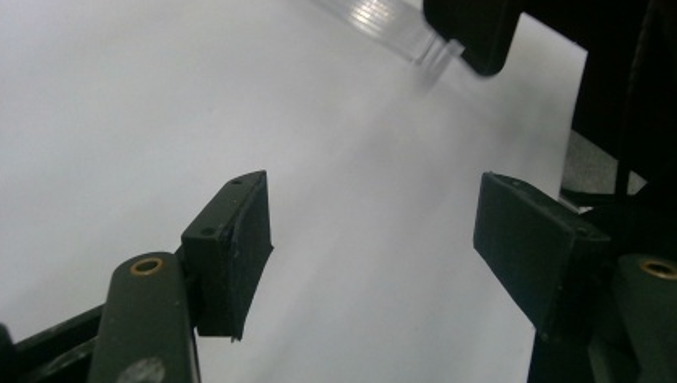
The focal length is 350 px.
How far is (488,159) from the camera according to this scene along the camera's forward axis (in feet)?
0.941

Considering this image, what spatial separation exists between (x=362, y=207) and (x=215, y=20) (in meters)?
0.193

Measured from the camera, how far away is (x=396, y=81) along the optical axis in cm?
30.3

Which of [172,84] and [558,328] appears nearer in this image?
[558,328]

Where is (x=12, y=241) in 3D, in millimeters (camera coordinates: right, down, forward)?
(-150, 23, 159)

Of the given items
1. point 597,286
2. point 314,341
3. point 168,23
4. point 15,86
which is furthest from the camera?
point 168,23

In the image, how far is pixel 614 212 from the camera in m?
0.296

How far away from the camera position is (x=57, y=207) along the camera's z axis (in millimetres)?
172

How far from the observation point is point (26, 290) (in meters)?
0.152

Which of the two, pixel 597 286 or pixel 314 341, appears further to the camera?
pixel 314 341

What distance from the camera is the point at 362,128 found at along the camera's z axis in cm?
26.3

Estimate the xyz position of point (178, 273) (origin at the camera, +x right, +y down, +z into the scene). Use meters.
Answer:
(-0.031, 0.016, 0.068)

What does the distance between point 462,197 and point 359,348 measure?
5.27 inches

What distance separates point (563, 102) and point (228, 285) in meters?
0.408

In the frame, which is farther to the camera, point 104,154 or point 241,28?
point 241,28

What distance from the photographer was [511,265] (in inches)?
3.50

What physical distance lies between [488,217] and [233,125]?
0.585ft

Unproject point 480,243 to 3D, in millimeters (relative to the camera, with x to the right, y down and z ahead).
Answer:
(44, 16, 108)

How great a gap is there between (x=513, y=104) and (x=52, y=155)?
362mm

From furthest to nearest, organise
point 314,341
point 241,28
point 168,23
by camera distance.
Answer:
point 241,28, point 168,23, point 314,341

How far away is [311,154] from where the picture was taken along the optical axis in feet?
0.774

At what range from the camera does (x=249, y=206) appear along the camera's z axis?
8.6 centimetres
